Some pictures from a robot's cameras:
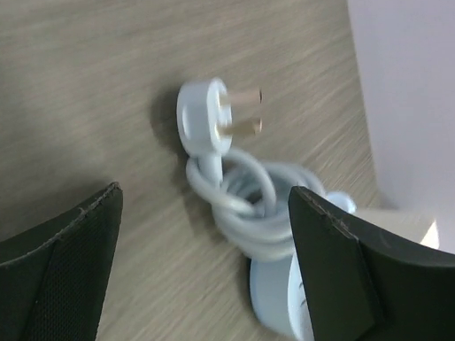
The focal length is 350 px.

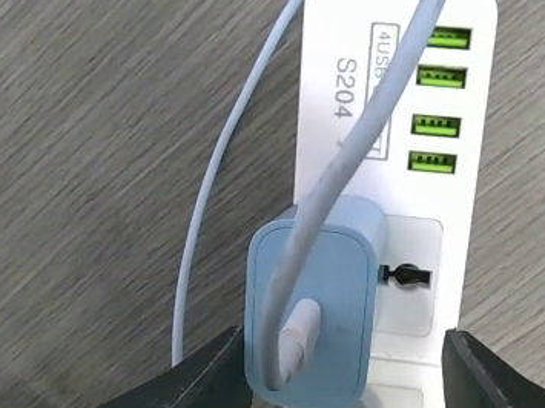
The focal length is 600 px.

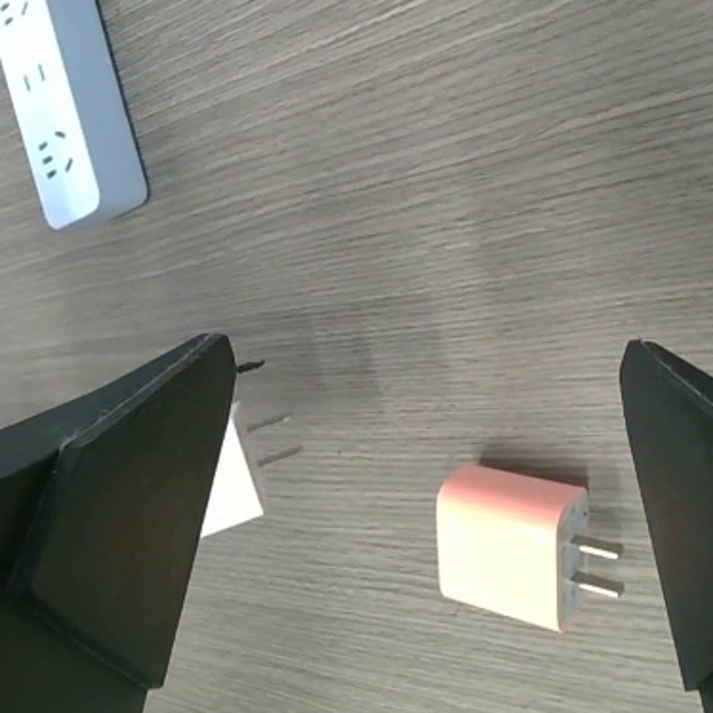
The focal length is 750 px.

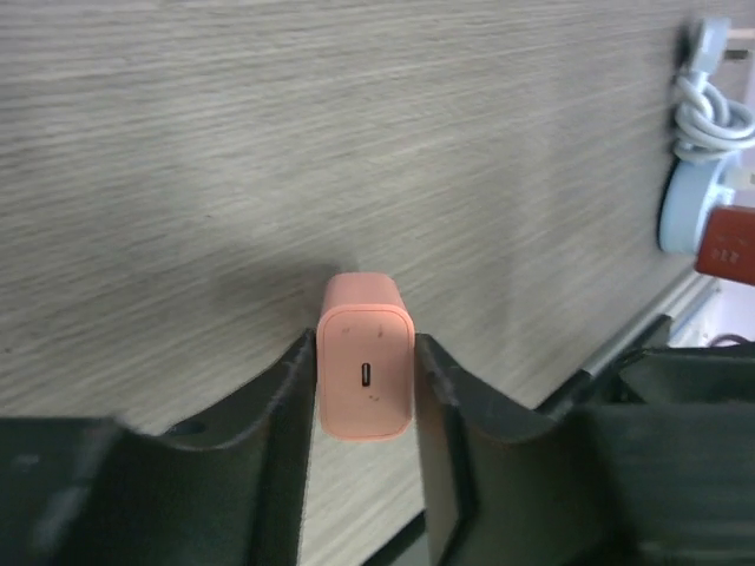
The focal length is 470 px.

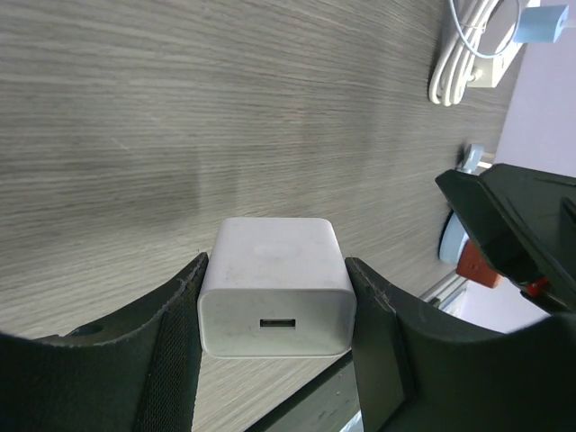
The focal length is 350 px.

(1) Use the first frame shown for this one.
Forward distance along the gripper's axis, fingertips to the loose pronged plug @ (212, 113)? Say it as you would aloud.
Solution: Three centimetres
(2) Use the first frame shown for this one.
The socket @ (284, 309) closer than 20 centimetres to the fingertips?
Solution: Yes
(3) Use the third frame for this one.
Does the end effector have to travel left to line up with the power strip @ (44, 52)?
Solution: Yes
